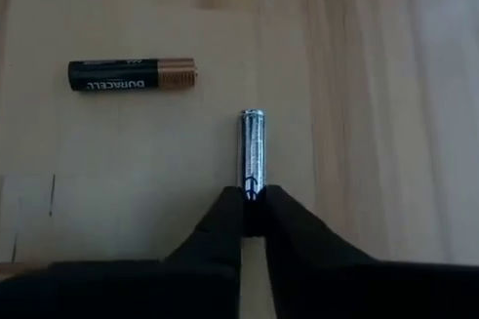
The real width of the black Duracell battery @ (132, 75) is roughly 1.0cm.
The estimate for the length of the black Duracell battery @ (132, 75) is 4.3cm.
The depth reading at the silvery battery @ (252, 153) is 10.9cm.
